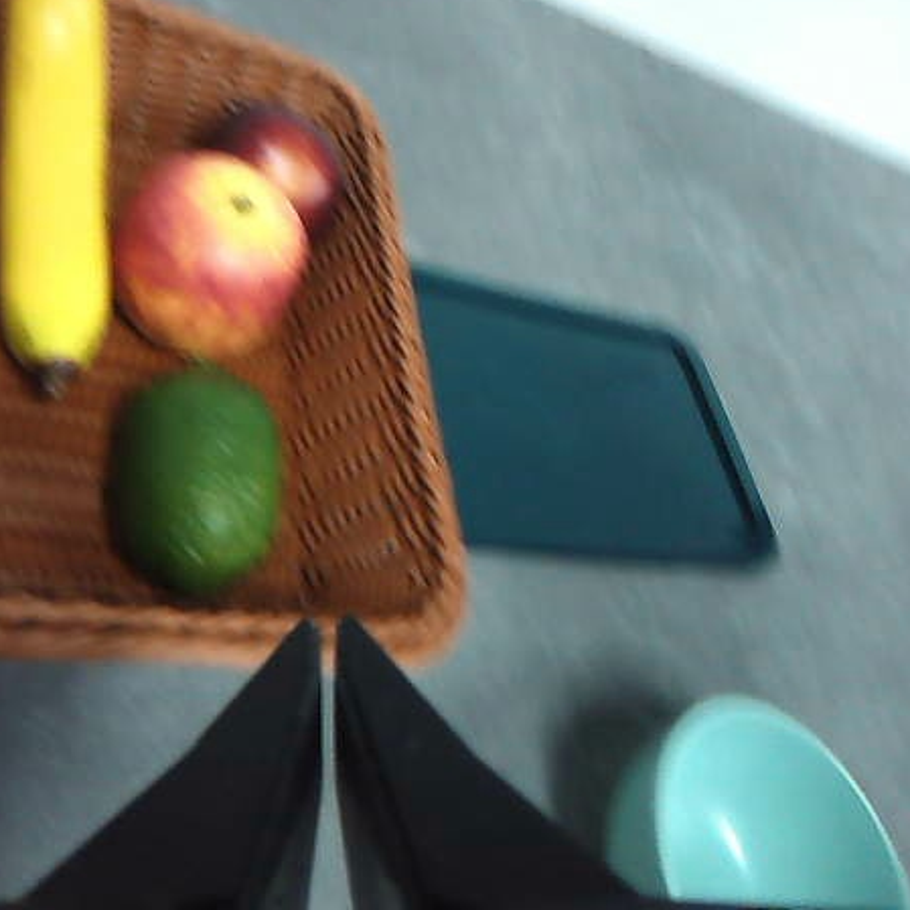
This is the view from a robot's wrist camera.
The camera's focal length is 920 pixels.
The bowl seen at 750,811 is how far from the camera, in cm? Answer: 37.5 cm
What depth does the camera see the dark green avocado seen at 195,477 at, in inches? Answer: 11.2 in
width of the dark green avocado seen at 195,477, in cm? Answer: 5.8 cm
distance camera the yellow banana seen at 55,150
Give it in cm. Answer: 33.3 cm
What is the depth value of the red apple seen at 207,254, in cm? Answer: 32.3 cm
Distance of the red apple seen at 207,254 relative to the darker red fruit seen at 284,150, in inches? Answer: 2.8 in
